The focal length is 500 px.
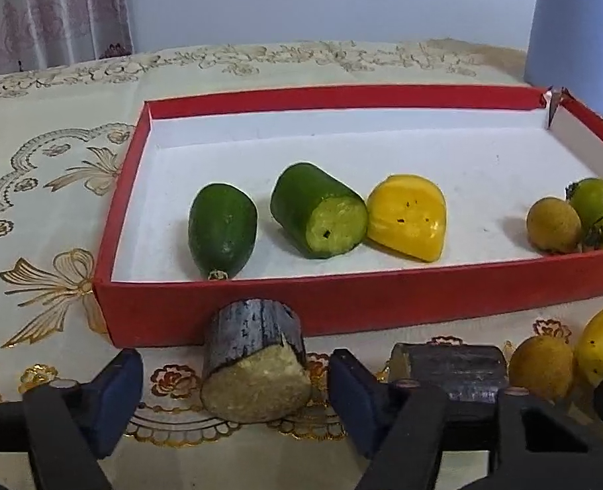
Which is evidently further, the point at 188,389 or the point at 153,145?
the point at 153,145

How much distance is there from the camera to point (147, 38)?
1.199m

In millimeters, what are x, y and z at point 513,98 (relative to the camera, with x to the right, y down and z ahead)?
(169, -112, 350)

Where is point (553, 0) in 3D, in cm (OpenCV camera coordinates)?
(27.2, -25.0, 42.6)

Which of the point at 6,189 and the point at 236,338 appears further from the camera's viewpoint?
the point at 6,189

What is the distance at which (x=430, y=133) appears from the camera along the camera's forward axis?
1.137 ft

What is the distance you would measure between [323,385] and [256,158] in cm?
17.9

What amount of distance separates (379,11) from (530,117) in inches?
32.00

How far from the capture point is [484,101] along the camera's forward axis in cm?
34.8

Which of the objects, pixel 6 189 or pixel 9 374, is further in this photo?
pixel 6 189

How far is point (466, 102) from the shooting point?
34.6cm

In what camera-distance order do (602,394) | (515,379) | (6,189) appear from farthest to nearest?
(6,189), (515,379), (602,394)

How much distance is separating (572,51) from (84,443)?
0.531 meters

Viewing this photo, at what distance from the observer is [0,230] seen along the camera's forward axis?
245 mm

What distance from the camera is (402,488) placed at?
6.5cm

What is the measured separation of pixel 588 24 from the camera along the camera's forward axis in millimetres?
405

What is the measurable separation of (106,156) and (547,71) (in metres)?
0.443

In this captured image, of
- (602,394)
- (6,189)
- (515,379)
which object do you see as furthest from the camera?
(6,189)

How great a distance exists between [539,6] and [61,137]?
1.624 ft

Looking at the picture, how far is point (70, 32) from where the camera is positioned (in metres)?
1.039

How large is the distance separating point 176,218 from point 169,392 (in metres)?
0.113

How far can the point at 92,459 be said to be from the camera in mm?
69

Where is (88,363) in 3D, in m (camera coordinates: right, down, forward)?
(-0.081, 0.046, 0.175)
